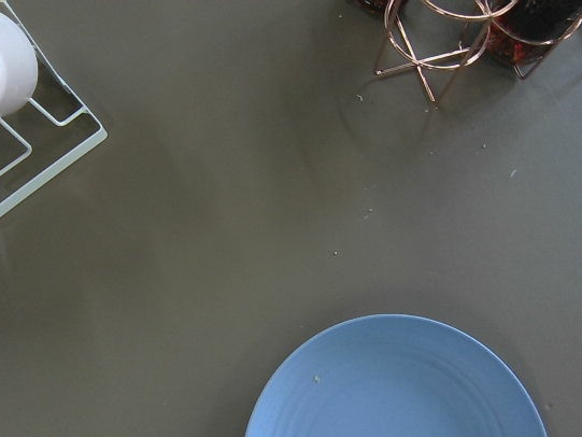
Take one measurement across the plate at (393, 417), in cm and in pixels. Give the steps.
Actual size ≈ 21.3 cm
Edges: (252, 415), (538, 415)
Size in pixels = 538 - 252 = 286 px
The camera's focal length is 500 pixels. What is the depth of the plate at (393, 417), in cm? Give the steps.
Distance from the camera = focal length × actual size / size in pixels = 500 × 21.3 / 286 = 37.2 cm
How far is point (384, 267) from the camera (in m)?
0.42
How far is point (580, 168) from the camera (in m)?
0.44
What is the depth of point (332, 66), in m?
0.46
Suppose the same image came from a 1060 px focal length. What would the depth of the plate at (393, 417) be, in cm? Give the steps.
Distance from the camera = focal length × actual size / size in pixels = 1060 × 21.3 / 286 = 78.9 cm
